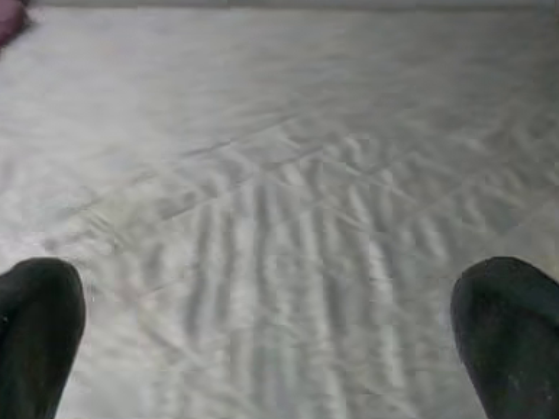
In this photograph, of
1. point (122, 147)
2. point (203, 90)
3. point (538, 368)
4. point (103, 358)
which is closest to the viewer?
point (538, 368)

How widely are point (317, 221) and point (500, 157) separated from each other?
12.06 inches

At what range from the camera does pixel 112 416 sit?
472mm

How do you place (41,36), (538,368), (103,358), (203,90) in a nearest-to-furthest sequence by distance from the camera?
(538,368), (103,358), (203,90), (41,36)

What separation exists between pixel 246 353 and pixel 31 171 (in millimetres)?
427

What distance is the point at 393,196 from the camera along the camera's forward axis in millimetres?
758

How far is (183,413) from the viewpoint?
47.8 centimetres

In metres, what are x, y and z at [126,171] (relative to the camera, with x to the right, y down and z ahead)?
(-0.204, -0.050, 0.781)

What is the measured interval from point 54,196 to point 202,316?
0.944ft

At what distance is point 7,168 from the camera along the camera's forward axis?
30.68 inches

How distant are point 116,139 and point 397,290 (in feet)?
1.53

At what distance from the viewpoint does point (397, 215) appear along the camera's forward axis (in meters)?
0.72

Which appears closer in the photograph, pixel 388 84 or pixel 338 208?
pixel 338 208

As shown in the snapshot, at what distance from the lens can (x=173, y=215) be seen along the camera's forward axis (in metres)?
0.70

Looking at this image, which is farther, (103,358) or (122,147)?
(122,147)

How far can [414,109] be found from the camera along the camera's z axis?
0.95 metres

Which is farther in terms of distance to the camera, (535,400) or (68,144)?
(68,144)

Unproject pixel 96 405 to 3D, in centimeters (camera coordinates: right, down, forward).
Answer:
(-15.6, 16.6, 48.1)

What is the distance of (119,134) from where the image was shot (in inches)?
34.05

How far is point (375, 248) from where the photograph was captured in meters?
0.67

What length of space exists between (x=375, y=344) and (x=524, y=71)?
73.1 cm

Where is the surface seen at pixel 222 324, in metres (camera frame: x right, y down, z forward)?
(-0.056, 0.111, 0.565)

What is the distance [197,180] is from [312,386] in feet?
1.15
